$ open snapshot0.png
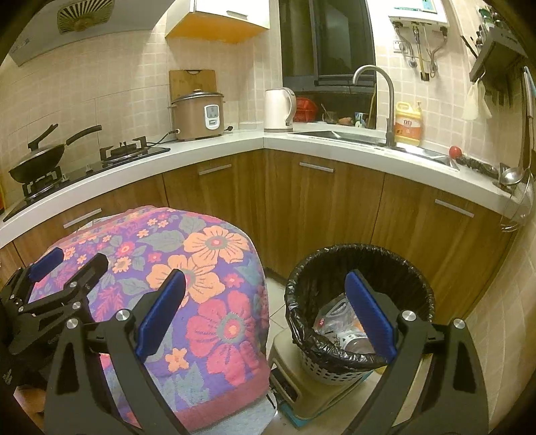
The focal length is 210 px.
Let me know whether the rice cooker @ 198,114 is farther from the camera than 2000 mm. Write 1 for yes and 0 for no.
0

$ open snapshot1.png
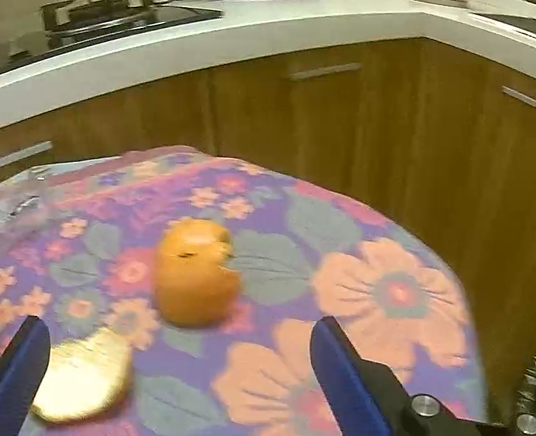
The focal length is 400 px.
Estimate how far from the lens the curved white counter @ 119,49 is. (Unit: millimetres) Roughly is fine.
436

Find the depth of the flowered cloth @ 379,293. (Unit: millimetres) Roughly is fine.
256

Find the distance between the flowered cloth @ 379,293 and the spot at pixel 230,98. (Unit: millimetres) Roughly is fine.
395

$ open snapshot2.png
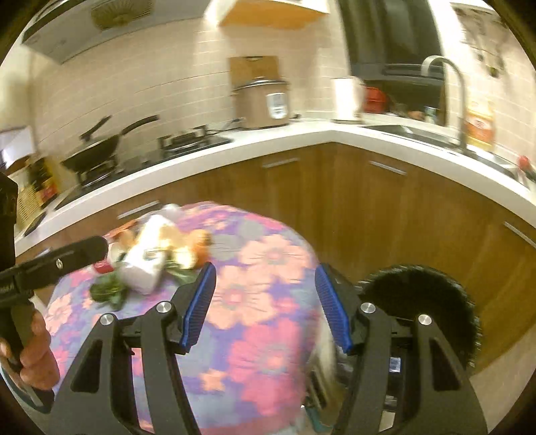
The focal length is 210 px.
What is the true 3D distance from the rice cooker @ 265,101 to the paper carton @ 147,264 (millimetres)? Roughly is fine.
829

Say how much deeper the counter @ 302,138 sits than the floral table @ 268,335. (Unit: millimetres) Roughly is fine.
484

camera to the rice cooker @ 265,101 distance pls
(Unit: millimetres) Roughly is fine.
819

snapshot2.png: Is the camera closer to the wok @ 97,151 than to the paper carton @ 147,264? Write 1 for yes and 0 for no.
0

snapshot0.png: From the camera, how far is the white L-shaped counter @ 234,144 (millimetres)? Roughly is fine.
750

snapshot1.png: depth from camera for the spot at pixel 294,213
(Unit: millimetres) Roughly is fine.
325

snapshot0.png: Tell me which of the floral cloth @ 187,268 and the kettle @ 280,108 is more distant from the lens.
kettle

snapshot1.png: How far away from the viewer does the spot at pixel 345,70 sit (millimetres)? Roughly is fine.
639

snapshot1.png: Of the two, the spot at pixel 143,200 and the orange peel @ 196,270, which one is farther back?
spot at pixel 143,200

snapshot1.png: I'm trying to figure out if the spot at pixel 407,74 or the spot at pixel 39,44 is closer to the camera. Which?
spot at pixel 39,44

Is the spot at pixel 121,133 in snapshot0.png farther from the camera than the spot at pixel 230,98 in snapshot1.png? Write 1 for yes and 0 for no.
1

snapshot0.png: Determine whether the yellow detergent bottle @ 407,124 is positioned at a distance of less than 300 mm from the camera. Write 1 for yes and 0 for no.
0

